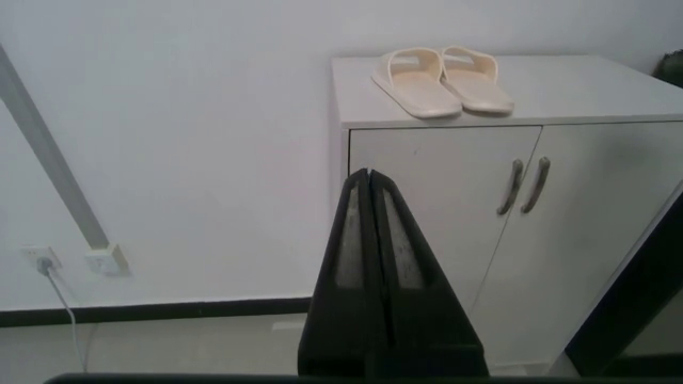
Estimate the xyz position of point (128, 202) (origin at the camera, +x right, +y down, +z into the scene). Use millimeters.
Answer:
(-429, 12, 701)

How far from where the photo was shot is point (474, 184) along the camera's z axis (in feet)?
1.427

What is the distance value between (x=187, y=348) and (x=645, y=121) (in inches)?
39.00

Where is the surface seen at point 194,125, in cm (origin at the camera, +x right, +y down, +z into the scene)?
(-26.1, -12.8, 62.4)

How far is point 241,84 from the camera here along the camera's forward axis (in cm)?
59.1

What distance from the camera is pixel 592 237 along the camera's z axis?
1.684 feet

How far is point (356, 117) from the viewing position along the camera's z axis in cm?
36.7

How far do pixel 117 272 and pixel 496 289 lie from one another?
2.669 feet

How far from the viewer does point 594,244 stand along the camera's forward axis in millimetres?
523

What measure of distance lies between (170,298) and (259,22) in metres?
0.696

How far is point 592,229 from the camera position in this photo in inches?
19.79

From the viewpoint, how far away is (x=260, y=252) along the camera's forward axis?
0.812 metres

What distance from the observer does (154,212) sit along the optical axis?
0.722 m

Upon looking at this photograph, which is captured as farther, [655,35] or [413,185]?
[655,35]

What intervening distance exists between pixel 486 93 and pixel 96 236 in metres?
0.793

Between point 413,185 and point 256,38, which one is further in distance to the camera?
point 256,38
